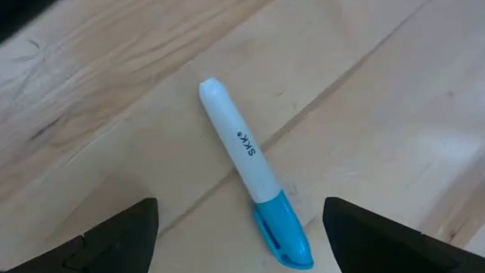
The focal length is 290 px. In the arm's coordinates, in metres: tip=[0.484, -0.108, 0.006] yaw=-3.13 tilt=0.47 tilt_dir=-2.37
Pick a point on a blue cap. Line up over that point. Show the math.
Blue cap: at (286, 231)
Going straight down, the gripper lands at: (230, 206)
Error right in the picture ≈ 0.020 m
Error up in the picture ≈ -0.009 m
Picture right, in the arm's axes = (cos(yaw), sin(yaw)) = (cos(-3.13), sin(-3.13)) = (-1.000, -0.012)
Picture up, in the arm's axes = (-sin(yaw), cos(yaw)) = (0.012, -1.000)
Move = error right * picture right + error up * picture up = 0.020 * (-1.000, -0.012) + (-0.009) * (0.012, -1.000) = (-0.020, 0.009) m
Target = tip + move = (0.484, -0.108) + (-0.020, 0.009) = (0.464, -0.099) m
Length of the move = sqrt((-0.020)^2 + 0.009^2) = 0.022 m
Already lined up (within 0.02 m)? 0.022 >= 0.02, so no
